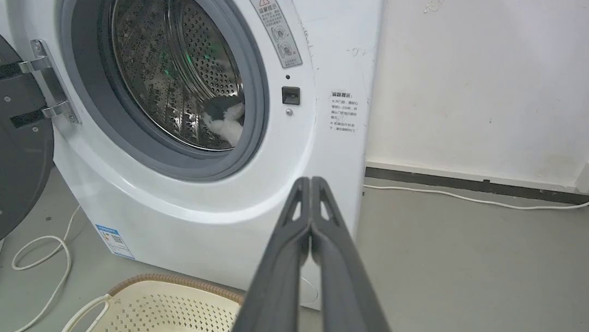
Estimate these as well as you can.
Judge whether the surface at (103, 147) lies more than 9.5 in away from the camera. Yes.
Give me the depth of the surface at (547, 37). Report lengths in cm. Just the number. 61.3
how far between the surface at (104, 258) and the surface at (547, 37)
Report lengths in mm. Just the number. 1286
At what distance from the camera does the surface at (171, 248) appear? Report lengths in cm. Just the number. 58.7
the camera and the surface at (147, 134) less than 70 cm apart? Yes.
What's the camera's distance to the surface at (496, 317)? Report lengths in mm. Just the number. 542
